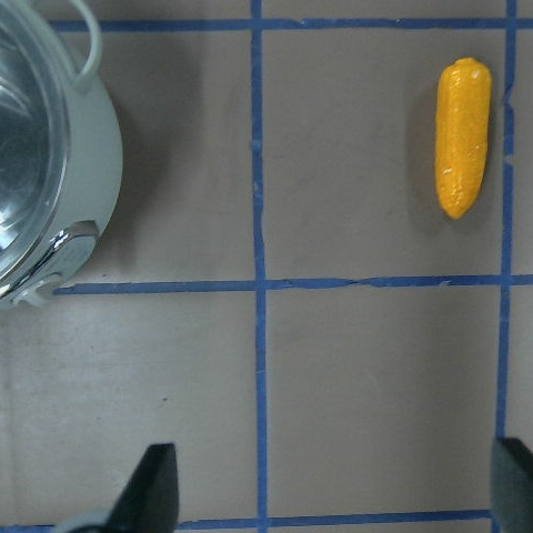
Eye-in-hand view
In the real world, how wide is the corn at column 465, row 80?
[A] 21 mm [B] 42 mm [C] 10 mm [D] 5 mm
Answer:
B
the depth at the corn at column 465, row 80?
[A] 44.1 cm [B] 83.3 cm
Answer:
A
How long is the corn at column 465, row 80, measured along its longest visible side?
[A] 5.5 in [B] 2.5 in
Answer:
A
